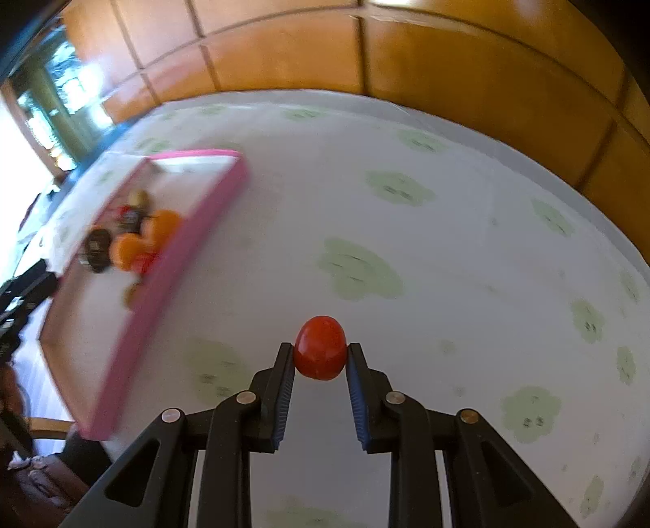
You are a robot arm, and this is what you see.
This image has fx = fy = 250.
Query: What's the range from the camera to the tray at pixel (174, 180)? Measure in cm. No need to be exact. Tell me briefly.
Result: Somewhere near 26 cm.
Query: Measured side to side, is the small red tomato at pixel (321, 345) larger than 1 cm?
Result: Yes
Query: Please estimate how far the small red tomato at pixel (321, 345) lies from the tray at pixel (174, 180). Measure in cm. No need to be exact. Tell me briefly.
Result: Best guess: 28 cm.
